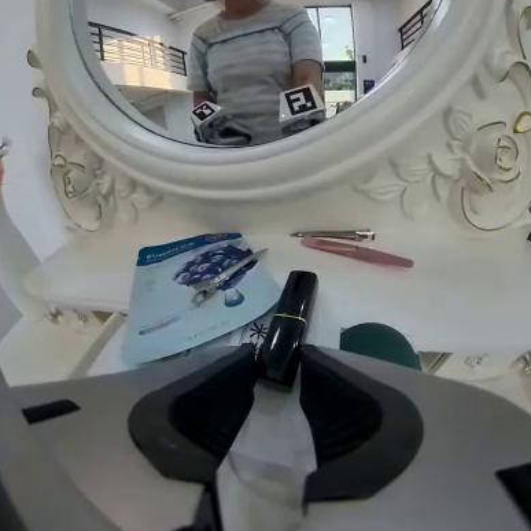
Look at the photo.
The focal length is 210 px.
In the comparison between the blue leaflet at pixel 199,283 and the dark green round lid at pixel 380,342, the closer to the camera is the dark green round lid.
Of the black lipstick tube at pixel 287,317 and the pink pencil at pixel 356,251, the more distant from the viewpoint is the pink pencil.
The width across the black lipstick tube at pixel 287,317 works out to 2.3 cm.
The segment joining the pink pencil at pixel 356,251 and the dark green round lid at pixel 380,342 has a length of 9.4 cm.
